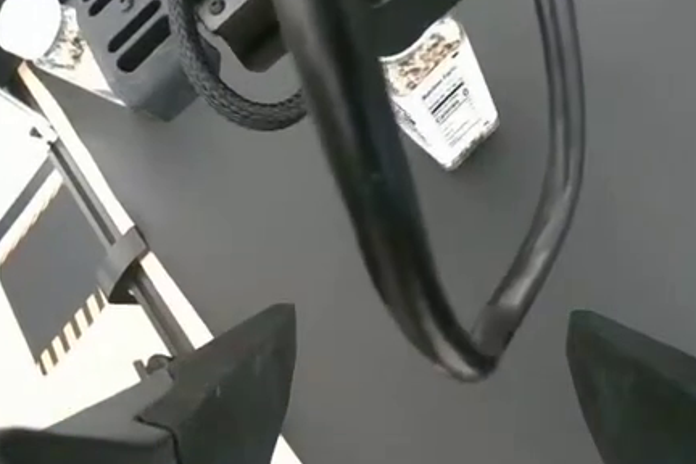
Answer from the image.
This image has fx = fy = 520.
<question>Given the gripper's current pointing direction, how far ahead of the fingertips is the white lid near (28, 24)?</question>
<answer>approximately 10.1 in</answer>
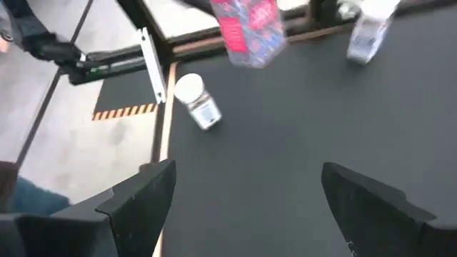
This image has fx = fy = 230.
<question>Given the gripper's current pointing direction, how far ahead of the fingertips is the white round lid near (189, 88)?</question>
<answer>approximately 10.7 in</answer>
